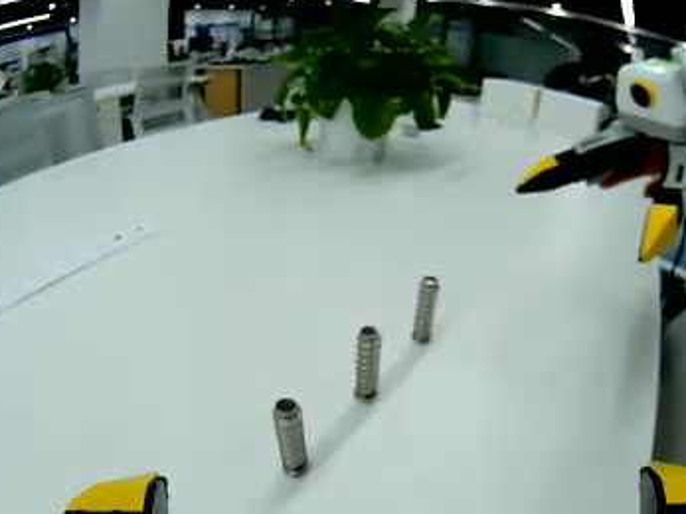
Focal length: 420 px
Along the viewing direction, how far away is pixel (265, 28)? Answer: ~227in
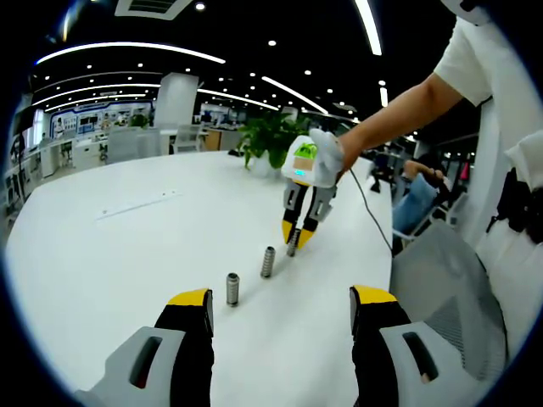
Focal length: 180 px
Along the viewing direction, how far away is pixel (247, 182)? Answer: ~28in
